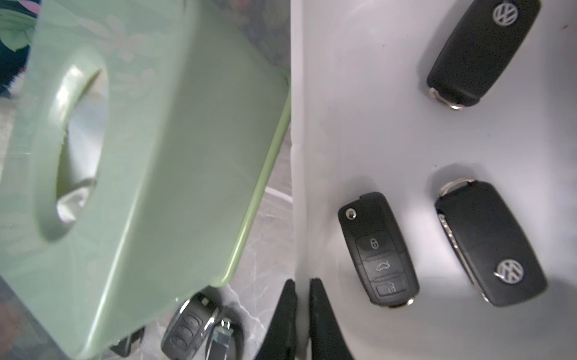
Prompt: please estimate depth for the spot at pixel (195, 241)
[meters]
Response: Approximately 0.123 m.

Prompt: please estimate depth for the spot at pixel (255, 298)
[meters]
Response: Approximately 0.176 m.

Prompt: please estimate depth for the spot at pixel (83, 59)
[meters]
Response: Approximately 0.095 m.

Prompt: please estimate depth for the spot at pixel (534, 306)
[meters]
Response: Approximately 0.122 m.

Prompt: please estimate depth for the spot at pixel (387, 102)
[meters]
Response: Approximately 0.142 m.

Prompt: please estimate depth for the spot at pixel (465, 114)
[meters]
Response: Approximately 0.130 m.

